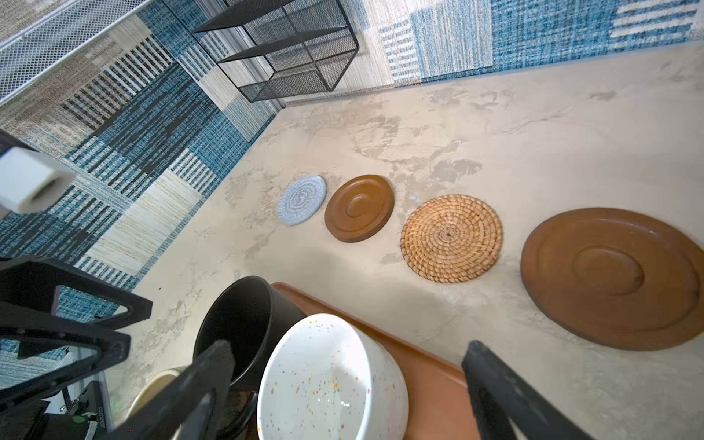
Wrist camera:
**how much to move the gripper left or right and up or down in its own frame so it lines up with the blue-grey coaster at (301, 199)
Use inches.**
3.1 left, then 3.4 down

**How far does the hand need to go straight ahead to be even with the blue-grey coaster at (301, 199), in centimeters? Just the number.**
35.2

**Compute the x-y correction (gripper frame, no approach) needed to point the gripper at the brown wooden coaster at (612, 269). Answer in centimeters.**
21.2 right, then 3.6 down

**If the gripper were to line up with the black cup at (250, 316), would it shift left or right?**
left

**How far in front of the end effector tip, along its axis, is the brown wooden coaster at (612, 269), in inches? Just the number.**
3.7

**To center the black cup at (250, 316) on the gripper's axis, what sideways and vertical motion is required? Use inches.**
3.9 left, then 4.7 down

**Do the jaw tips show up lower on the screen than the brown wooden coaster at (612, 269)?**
yes

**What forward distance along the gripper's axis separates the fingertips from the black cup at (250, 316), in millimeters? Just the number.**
128

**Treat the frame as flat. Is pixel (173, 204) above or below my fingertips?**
above

